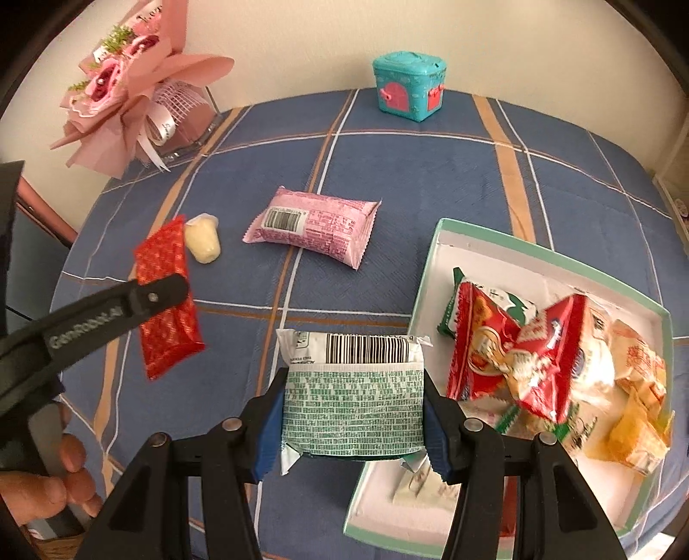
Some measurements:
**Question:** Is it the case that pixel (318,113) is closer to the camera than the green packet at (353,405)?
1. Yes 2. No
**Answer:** 2

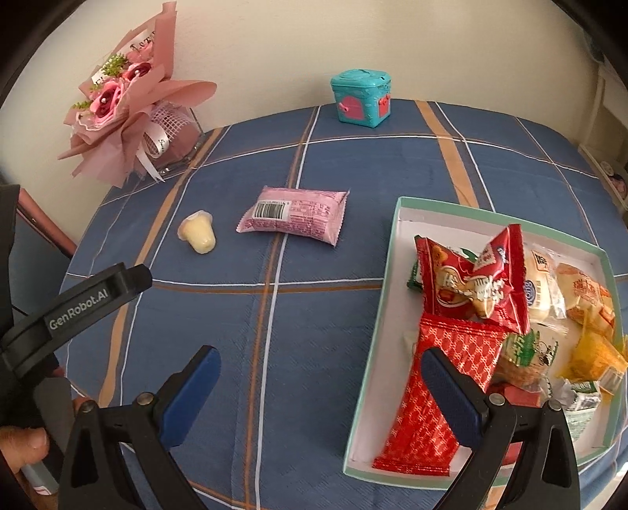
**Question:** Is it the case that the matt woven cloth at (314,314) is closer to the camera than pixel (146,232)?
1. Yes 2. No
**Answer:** 1

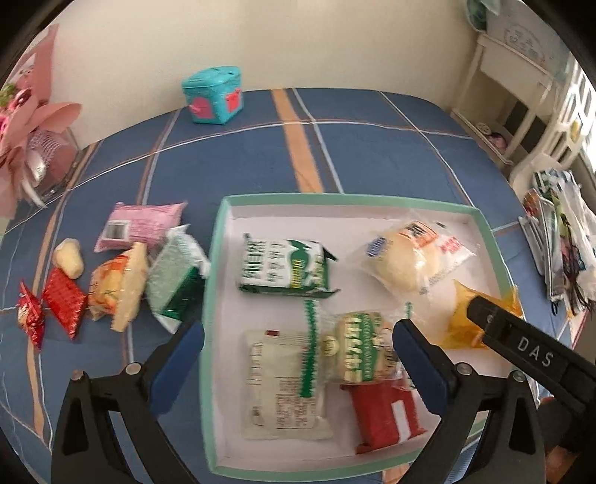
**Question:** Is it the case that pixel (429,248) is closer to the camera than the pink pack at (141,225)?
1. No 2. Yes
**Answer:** 2

